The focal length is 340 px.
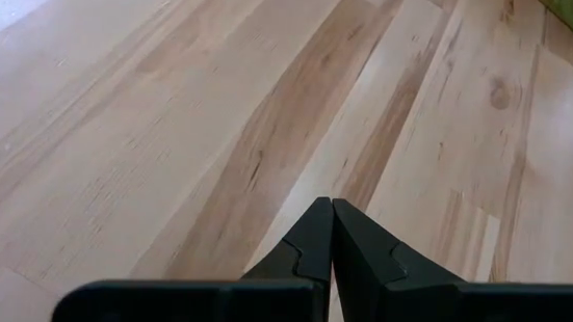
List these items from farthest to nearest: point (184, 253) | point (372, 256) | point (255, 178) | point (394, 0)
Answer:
1. point (394, 0)
2. point (255, 178)
3. point (184, 253)
4. point (372, 256)

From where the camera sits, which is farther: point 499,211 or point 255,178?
point 499,211

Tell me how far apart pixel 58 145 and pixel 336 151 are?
0.492 feet

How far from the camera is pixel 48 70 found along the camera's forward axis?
0.187 metres

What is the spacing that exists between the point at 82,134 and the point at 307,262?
16.1 centimetres

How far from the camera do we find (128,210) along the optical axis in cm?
17.0

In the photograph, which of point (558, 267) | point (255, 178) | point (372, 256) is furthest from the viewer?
point (558, 267)

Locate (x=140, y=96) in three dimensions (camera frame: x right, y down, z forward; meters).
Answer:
(-0.082, -0.037, 0.194)

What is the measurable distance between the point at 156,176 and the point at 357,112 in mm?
132

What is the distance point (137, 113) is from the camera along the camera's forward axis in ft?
0.623

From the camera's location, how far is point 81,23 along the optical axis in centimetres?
20.3

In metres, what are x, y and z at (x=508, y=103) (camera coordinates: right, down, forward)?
(0.186, -0.048, 0.269)

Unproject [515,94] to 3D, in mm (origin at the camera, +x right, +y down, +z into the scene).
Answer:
(197, -58, 276)

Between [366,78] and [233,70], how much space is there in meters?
0.095

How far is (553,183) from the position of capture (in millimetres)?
246

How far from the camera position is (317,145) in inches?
8.25

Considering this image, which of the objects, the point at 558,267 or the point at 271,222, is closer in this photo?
the point at 271,222

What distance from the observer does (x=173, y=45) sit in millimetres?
213

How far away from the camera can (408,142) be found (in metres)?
0.227

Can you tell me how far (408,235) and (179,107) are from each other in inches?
6.10

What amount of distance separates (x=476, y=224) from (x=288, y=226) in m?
0.128

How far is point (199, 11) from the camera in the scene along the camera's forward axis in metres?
0.228
